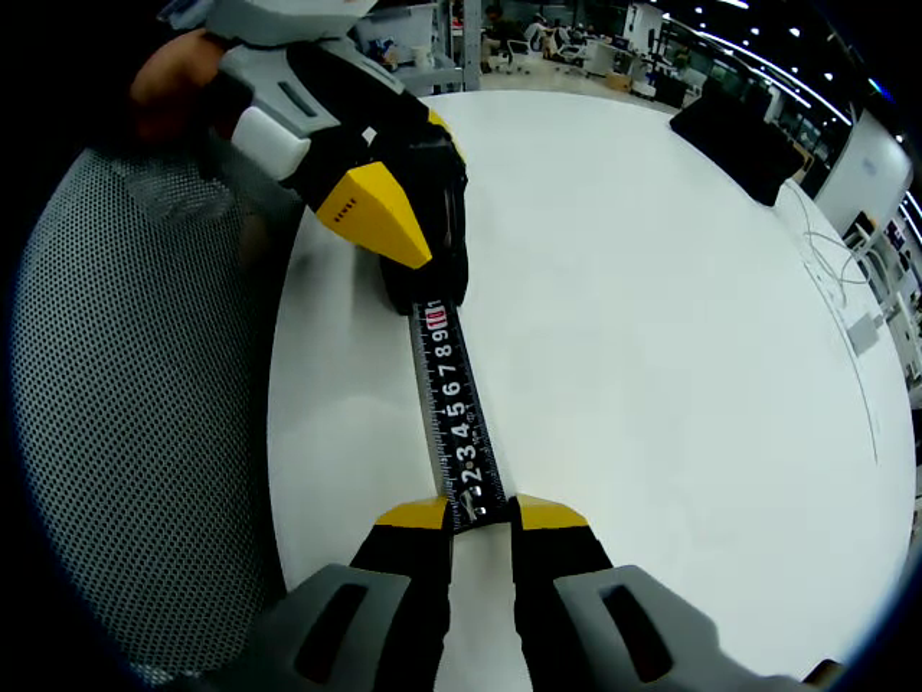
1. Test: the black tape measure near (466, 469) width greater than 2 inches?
Nope.
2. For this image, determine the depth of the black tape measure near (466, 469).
123 millimetres.
